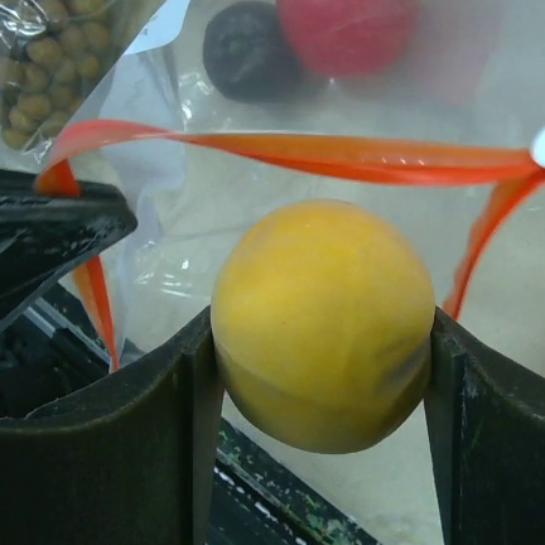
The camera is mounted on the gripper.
Hey, how wide's the yellow lemon?
Answer: Approximately 5.1 centimetres.
Guess how far the red apple near x=347, y=4 is from the lens.
Answer: Approximately 26.3 centimetres.
Estimate the distance between the camera and the bag near x=423, y=88.
Answer: Approximately 30.6 centimetres.
